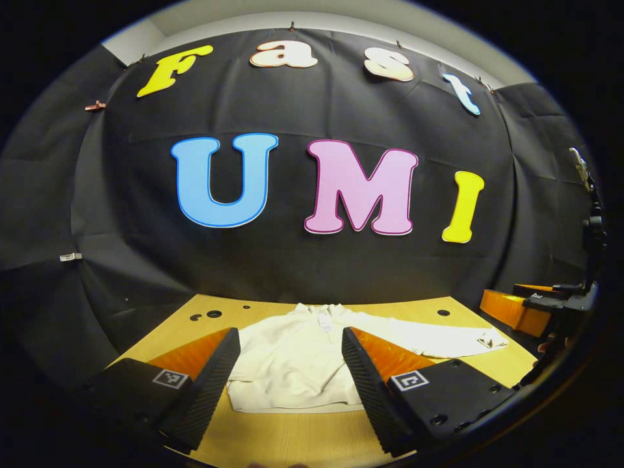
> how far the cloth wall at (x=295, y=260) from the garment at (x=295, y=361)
About 34.3 centimeters.
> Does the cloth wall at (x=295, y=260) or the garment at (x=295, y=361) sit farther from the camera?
Probably the cloth wall.
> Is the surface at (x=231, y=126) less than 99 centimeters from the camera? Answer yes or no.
yes
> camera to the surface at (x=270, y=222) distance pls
Somewhere near 59.6 centimeters.
